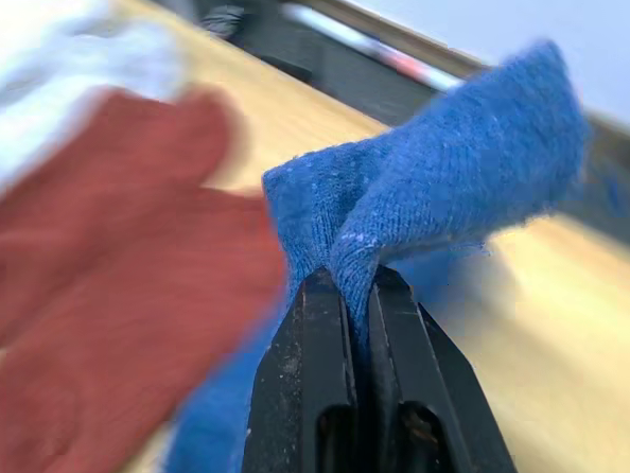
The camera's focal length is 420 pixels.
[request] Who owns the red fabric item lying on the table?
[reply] Can't tell from the photo.
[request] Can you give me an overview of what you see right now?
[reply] My dark gripper is holding a piece of knitted fabric above a light wood-look surface. Blurry red and white fabric items lie to the left. Behind them is a dark strip with a pen-like object on it, next to a pale surface.
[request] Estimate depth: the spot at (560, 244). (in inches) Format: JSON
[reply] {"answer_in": 7.6}
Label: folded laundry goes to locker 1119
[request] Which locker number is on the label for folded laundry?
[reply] Locker 1119
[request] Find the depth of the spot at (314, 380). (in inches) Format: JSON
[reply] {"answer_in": 2.4}
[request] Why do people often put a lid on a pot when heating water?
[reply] A lid traps heat and steam, so the water boils sooner and uses less energy.
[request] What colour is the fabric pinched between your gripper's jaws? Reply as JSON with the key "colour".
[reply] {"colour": "blue"}
